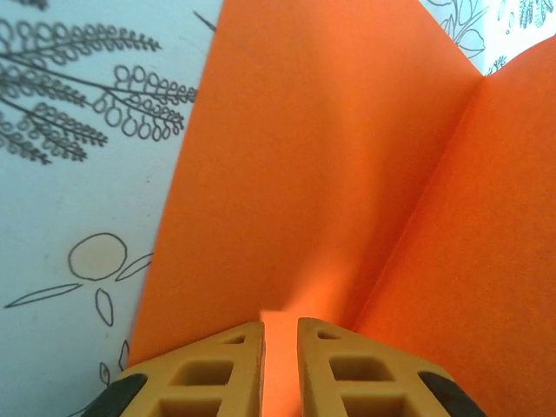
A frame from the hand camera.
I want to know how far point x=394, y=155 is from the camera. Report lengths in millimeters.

About 97 millimeters.

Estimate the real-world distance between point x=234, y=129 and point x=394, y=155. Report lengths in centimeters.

Around 5.5 centimeters.

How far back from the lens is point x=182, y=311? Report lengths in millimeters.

About 73 millimeters.

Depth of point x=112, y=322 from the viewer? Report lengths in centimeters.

It's about 6.5 centimeters away.

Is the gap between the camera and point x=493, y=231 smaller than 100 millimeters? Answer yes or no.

Yes.

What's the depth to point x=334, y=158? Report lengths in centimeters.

8.1 centimeters.

